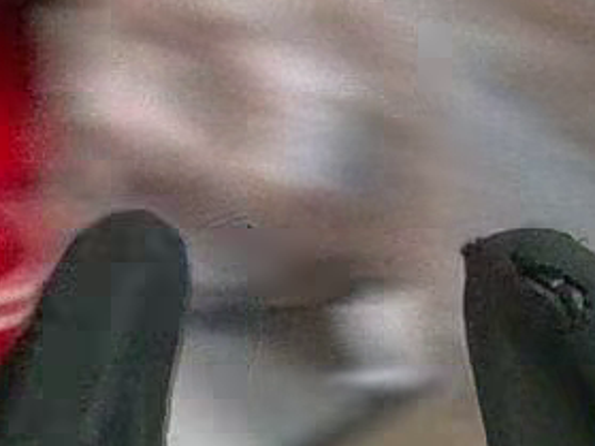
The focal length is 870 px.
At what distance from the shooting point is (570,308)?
76mm

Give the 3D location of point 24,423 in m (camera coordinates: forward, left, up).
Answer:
(0.062, 0.020, -0.014)

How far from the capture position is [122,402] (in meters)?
0.067

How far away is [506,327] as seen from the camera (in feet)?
0.287

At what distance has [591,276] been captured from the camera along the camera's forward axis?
0.262 ft

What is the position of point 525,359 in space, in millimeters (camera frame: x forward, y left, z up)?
(82, -21, -13)

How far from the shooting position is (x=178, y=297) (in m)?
0.097

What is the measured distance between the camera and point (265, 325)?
268 millimetres

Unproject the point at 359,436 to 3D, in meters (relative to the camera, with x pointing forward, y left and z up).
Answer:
(0.258, -0.018, -0.062)

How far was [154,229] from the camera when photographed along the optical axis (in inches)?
3.65

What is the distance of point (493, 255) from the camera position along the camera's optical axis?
0.091 m

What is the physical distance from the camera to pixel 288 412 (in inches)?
9.94
